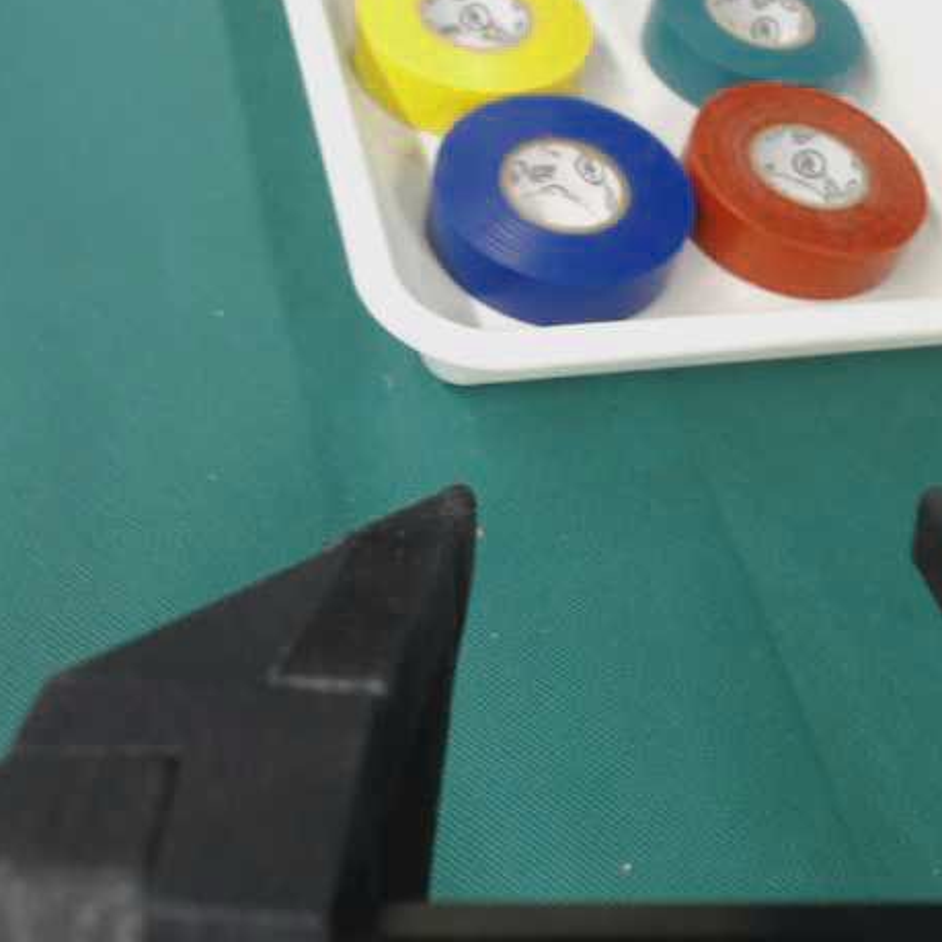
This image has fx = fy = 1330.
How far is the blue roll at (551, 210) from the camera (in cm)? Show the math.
Physical size ≈ 7.4 cm
Edge pixels: (429, 210), (692, 210)
Apparent size = 692 - 429 = 263 px
Depth = focal length · physical size / apparent size = 1330 · 7.4 / 263 = 37.4 cm
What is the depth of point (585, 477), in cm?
34.5
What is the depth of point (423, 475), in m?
0.337
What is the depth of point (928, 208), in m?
0.423
